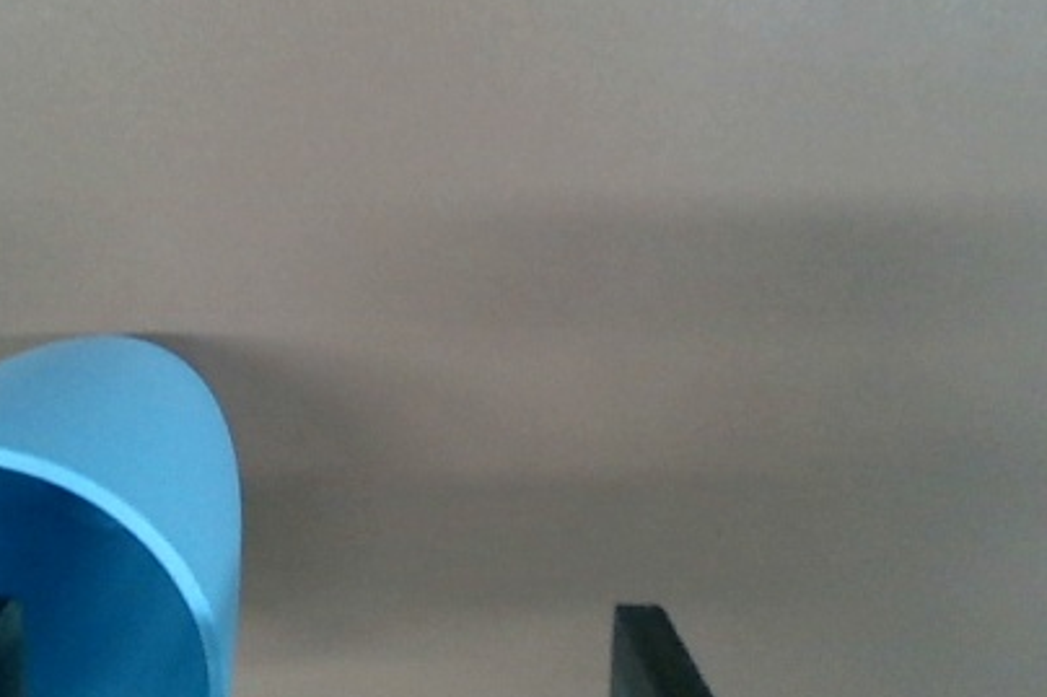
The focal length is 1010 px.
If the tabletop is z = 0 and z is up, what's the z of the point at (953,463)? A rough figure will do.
About 0cm

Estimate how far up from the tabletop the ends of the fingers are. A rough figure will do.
About 9cm

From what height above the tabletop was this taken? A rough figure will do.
About 24cm

